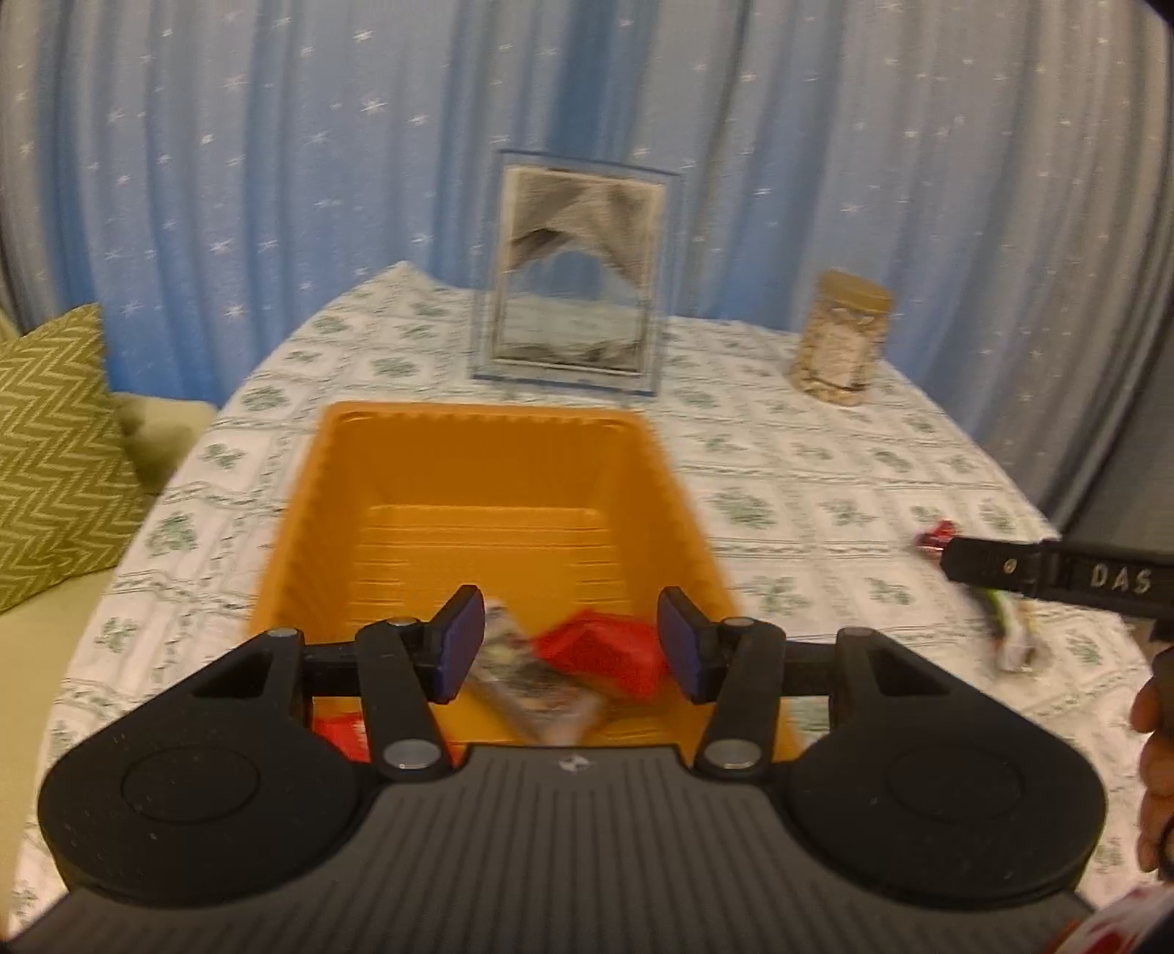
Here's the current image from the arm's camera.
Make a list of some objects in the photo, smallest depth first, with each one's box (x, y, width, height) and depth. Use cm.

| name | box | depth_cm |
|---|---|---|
| red snack package | [313, 713, 152, 52] | 18.9 |
| red snack package | [533, 608, 134, 93] | 22.2 |
| colorful candy wrapper | [469, 601, 136, 145] | 22.9 |
| colorful candy wrapper | [914, 520, 129, 153] | 27.0 |
| orange plastic bin | [251, 402, 484, 358] | 37.2 |
| clear picture frame | [473, 150, 206, 244] | 47.7 |
| jar with gold lid | [790, 270, 102, 135] | 55.2 |

